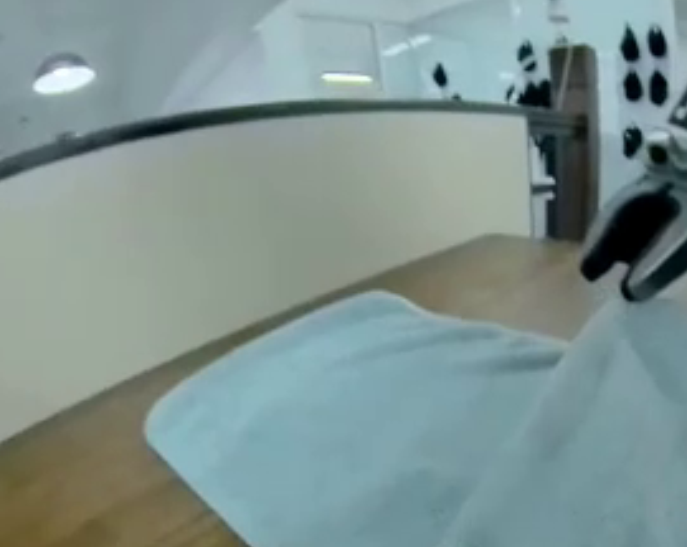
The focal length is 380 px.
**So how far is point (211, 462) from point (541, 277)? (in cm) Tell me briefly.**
Looks like 48.2 centimetres.

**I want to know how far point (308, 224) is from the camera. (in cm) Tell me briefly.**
55.1 centimetres from the camera.

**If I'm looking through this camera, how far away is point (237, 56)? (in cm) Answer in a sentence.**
The camera is 316.5 centimetres from point (237, 56).

